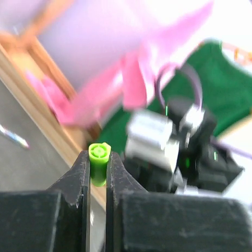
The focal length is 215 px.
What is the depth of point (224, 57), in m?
0.51
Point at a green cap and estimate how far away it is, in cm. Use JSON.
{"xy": [99, 162], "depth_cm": 11.9}
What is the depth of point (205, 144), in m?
0.30
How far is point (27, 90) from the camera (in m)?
0.51
